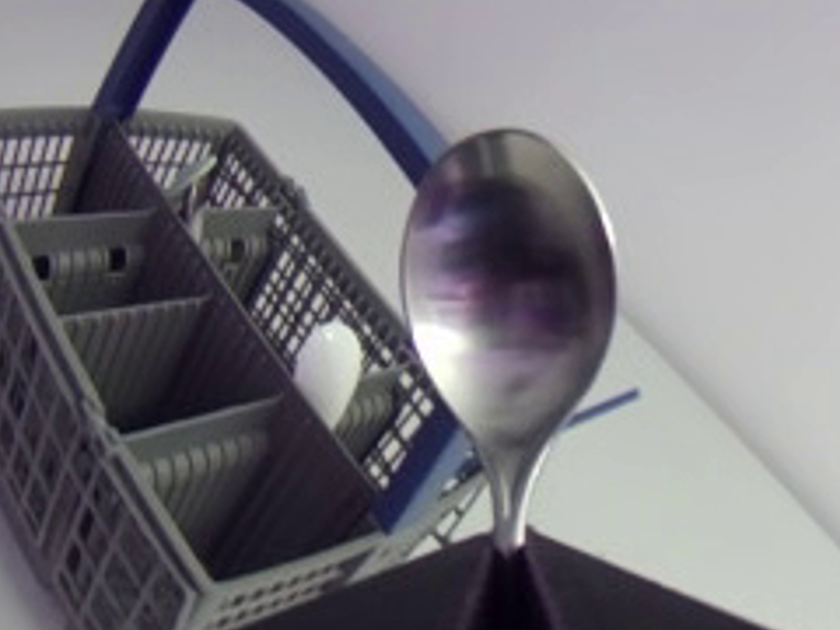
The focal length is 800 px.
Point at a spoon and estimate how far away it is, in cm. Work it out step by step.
Position in the image: (505, 239)
Edges: (425, 370), (615, 299)
Size in the image = √((615 − 425)² + (370 − 299)²) = 203 px
Real size ≈ 2.6 cm
Distance = focal length × real size ÷ size in the image = 800 × 2.6 ÷ 203 = 10.2 cm
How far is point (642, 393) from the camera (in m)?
0.697
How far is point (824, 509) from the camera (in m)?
0.737
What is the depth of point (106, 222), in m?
0.276
